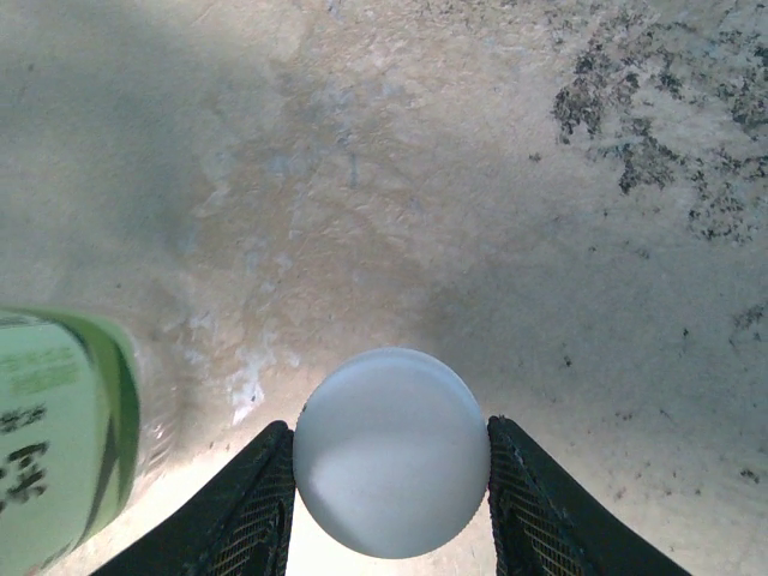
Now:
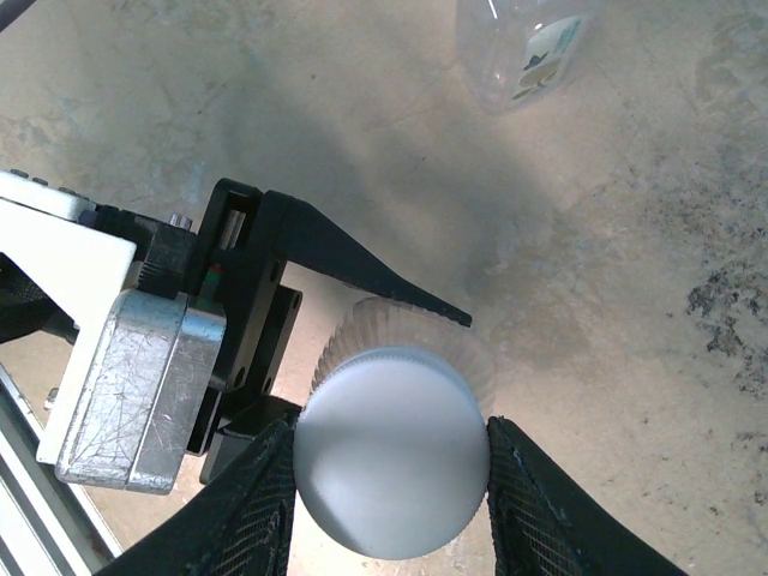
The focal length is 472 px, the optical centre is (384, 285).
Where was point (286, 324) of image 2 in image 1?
moved
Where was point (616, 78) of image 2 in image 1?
out of view
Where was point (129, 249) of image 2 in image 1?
moved
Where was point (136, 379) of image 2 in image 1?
moved
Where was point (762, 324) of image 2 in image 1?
[697, 108]
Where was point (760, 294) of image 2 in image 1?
[672, 59]
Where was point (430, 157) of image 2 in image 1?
[40, 61]
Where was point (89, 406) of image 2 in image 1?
moved
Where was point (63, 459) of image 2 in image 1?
moved
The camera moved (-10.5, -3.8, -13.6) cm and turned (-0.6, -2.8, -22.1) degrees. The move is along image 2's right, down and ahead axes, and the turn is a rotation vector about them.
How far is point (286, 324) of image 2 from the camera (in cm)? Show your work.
In image 1: it moved, so can't triangulate
Depth ~ 20.8 cm
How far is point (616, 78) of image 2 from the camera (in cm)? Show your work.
In image 1: out of view, so can't triangulate
Depth ~ 29.8 cm
